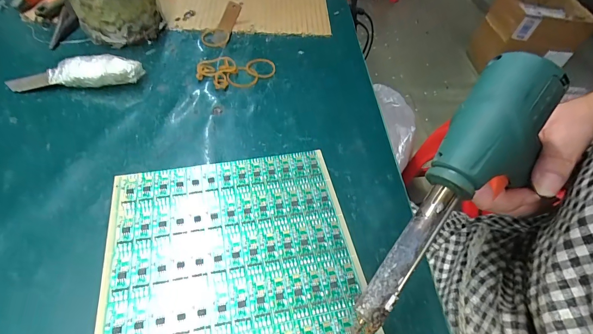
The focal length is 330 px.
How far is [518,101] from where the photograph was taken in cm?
17.4

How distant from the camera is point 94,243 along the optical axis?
22.4cm

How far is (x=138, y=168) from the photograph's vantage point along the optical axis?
262 mm

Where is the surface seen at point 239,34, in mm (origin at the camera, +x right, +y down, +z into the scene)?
(-68, -157, 387)

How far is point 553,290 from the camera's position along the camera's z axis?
191mm

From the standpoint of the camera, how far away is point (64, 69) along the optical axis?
30.7cm

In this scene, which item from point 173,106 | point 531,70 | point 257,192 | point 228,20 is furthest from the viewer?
point 228,20

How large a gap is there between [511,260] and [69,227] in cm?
35.1

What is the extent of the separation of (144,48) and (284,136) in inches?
8.01

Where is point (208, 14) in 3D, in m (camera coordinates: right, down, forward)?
(-0.108, -0.188, 0.404)

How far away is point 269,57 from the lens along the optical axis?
0.363 m

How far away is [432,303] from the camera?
8.32 inches

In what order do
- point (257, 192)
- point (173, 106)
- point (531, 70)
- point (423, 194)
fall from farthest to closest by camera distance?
point (423, 194) → point (173, 106) → point (257, 192) → point (531, 70)

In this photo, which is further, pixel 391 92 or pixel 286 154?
pixel 391 92

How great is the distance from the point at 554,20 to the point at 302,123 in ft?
6.552

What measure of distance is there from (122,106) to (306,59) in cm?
19.6

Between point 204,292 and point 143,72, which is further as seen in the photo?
point 143,72

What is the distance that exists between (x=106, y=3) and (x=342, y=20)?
10.82 inches

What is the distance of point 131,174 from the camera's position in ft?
0.840

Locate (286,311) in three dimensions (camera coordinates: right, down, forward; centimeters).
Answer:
(-0.6, 8.9, 20.3)

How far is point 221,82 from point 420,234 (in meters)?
0.243

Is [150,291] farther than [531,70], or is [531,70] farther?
[150,291]

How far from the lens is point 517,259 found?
0.284m
